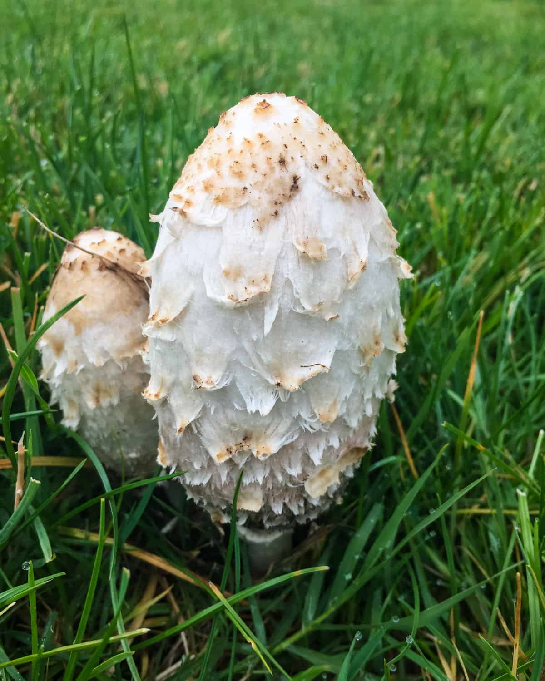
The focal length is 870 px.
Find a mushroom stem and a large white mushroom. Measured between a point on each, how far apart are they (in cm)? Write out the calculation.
Mushroom stem: at (265, 547), depth ≈ 23.9 cm
Large white mushroom: at (270, 314), depth ≈ 18.2 cm
Difference across the image ≈ 6.2 cm
Depth difference = 23.9 − 18.2 = 5.7 cm
Distance = √(difference across the image² + depth difference²) = √(6.2² + 5.7²) = 8.4 cm
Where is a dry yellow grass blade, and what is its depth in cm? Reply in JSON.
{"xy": [516, 624], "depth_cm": 20.4}
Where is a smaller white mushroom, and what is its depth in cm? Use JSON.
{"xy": [101, 350], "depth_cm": 21.2}
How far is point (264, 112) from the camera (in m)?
0.186
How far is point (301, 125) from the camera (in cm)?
18.6
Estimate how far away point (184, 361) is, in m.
0.191
